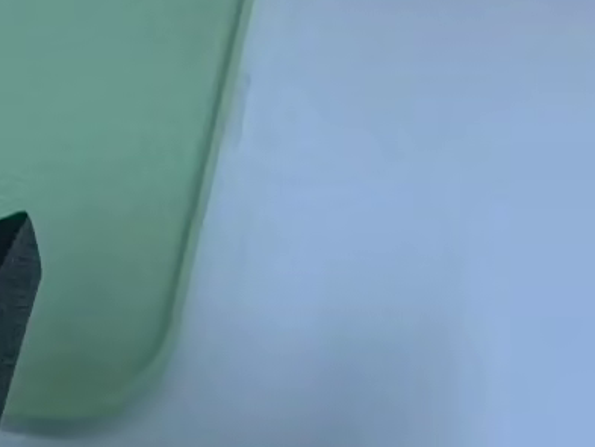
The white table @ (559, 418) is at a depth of 0.295m.
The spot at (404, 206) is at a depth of 0.327m.
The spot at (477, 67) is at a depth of 0.351m.
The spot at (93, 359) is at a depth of 0.304m.
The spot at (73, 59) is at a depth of 0.352m.
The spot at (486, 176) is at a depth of 0.332m.
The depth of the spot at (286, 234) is 0.323m.
